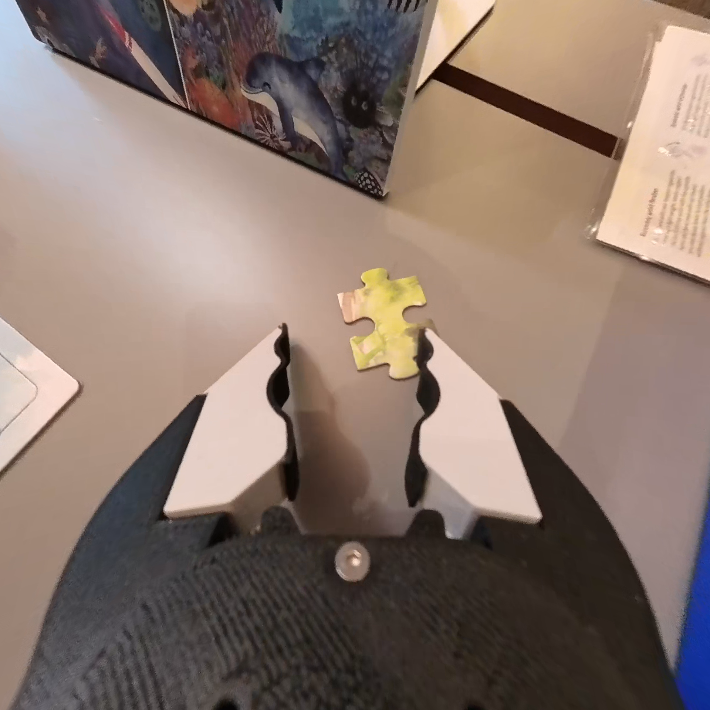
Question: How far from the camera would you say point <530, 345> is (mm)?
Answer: Around 157 mm.

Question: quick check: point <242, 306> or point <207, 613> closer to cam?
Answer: Point <207, 613> is closest.

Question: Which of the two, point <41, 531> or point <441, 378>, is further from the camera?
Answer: Point <41, 531>, by depth.

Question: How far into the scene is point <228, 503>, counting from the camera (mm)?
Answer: I'd say 62 mm.

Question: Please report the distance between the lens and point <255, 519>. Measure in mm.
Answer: 67 mm from the camera.

